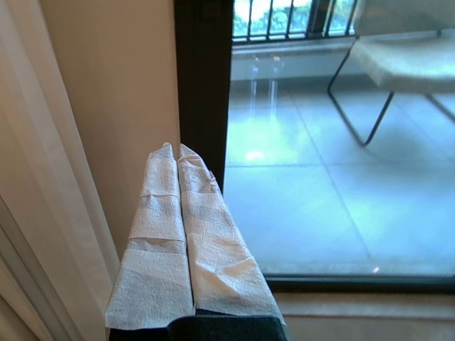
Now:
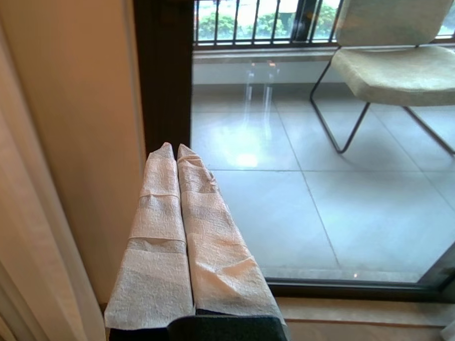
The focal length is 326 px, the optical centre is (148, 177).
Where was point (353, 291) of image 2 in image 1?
[387, 285]
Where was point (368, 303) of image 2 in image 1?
[404, 297]
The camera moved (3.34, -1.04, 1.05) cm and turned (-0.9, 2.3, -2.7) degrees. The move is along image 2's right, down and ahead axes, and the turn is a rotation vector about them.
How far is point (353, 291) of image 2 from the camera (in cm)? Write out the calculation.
Same point in image 1: (387, 285)
Lens distortion: small
Without the rotation = (387, 285) rotated by (0.9, -2.3, 2.7) degrees = (361, 287)
Parallax in x = 361 - 353 = 8 px, too small to triangulate
Depth ≈ 104.2 cm
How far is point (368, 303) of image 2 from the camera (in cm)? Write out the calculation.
Same point in image 1: (404, 297)
Lens distortion: small
Without the rotation = (404, 297) rotated by (0.9, -2.3, 2.7) degrees = (377, 299)
Parallax in x = 377 - 368 = 9 px, too small to triangulate
Depth ≈ 104.4 cm
